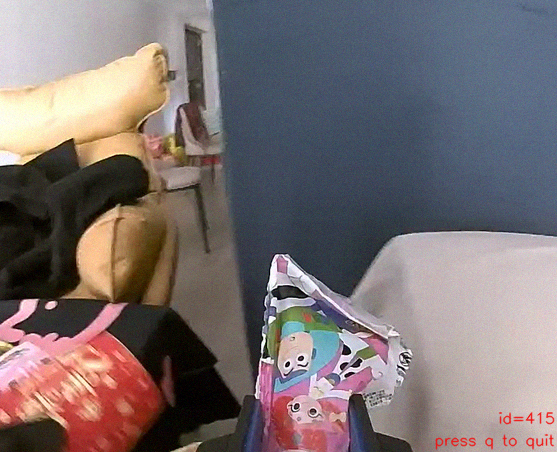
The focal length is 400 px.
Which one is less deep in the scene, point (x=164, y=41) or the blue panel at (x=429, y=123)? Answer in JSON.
{"value": "blue panel at (x=429, y=123)"}
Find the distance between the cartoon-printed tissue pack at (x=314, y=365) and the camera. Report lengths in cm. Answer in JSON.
{"value_cm": 12.0}
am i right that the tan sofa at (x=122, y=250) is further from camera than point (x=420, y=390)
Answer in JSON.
{"value": true}
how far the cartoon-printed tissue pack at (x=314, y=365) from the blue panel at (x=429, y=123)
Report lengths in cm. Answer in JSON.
{"value_cm": 29.4}
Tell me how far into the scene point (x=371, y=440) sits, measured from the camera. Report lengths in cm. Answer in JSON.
{"value_cm": 8.5}
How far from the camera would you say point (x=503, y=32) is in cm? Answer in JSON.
{"value_cm": 29.8}
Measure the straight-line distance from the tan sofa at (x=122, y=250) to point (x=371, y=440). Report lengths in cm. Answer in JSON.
{"value_cm": 58.1}
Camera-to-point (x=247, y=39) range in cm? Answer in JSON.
{"value_cm": 35.1}
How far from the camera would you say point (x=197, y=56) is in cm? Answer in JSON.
{"value_cm": 551.6}
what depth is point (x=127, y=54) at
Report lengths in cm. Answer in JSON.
{"value_cm": 378.2}
